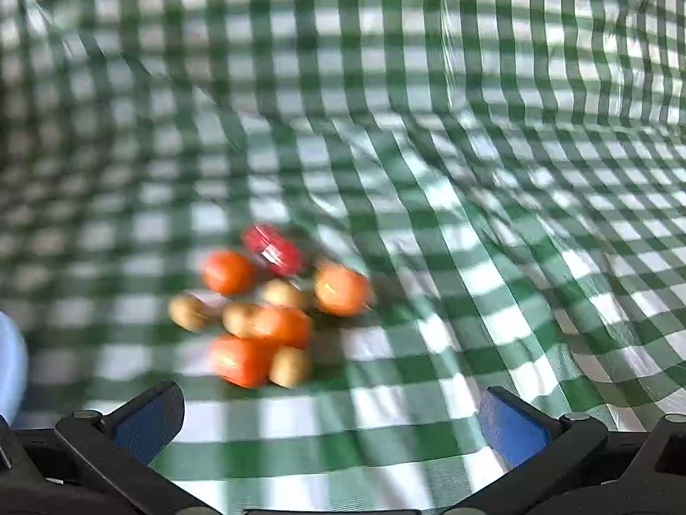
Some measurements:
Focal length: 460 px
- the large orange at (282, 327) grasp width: 26 millimetres.
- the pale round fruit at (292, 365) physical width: 26 millimetres.
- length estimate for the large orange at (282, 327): 41 millimetres.
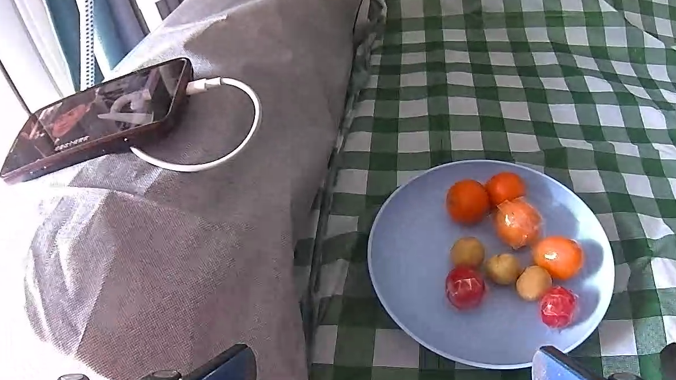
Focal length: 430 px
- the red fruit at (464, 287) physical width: 28 millimetres.
